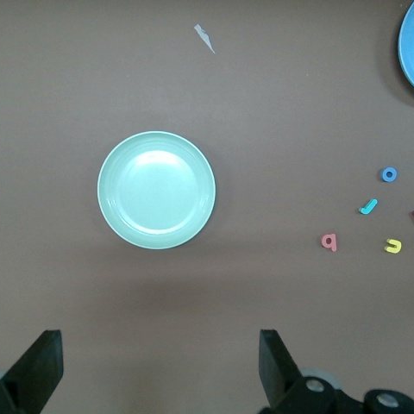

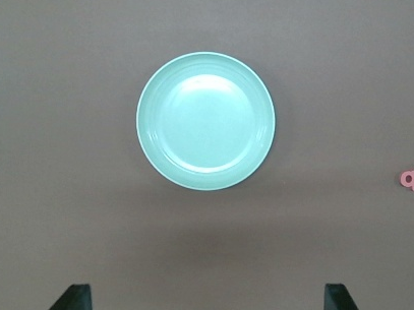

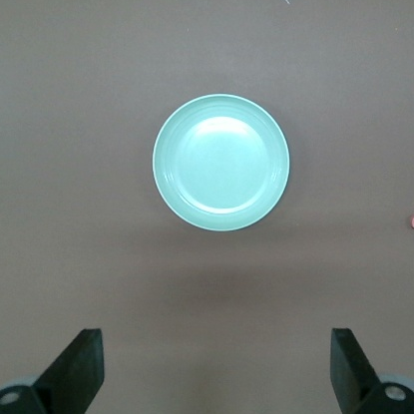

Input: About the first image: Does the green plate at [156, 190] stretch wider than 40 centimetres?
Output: Nope.
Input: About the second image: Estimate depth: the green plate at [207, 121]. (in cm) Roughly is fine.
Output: 58
